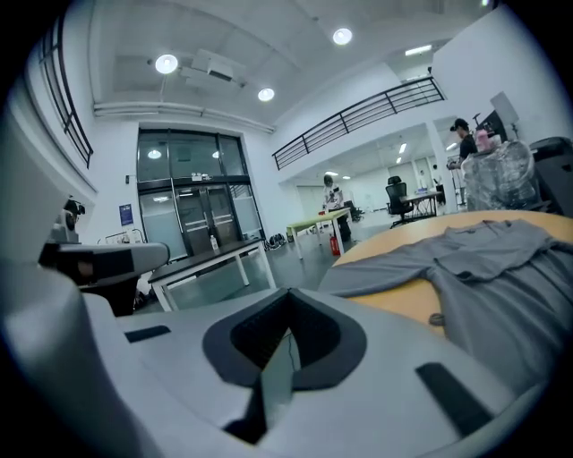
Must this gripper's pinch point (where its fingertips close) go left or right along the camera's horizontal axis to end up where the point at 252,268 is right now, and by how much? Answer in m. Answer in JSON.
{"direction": "left", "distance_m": 0.795}

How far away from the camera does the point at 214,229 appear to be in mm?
3694

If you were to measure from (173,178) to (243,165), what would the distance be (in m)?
2.543

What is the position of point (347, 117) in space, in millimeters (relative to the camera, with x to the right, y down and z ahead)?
(1803, -3223, 3283)

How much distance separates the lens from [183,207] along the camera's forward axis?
3136mm

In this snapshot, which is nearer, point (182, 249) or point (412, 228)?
point (412, 228)

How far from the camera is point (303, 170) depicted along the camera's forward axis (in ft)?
15.215

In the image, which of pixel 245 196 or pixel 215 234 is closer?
pixel 215 234

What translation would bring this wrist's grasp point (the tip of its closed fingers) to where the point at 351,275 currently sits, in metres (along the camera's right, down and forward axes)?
(0.177, 0.086, 0.227)

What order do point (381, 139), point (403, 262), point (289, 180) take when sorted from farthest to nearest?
1. point (289, 180)
2. point (381, 139)
3. point (403, 262)

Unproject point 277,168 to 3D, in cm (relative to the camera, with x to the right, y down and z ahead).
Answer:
(-43.8, -232.5, 545.2)

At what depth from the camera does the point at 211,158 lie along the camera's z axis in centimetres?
392.8

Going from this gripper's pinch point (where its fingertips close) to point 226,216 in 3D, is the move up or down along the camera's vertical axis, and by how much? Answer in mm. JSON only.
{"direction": "up", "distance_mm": 264}

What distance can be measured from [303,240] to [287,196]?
2211mm

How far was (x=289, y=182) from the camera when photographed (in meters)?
5.980

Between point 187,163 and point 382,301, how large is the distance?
4909 mm

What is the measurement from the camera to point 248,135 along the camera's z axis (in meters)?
4.570

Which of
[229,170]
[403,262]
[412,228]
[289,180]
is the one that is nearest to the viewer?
[403,262]

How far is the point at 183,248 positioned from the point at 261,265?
2.194 m

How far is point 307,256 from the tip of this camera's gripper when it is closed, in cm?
280.8

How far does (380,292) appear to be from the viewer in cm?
23.7

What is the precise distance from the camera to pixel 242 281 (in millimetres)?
2332

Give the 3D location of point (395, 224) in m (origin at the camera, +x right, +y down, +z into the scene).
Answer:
(2.553, 0.011, 2.739)

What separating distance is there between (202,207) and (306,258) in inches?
125.42

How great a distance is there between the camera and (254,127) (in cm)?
466.2

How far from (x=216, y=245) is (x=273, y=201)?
3.538 m
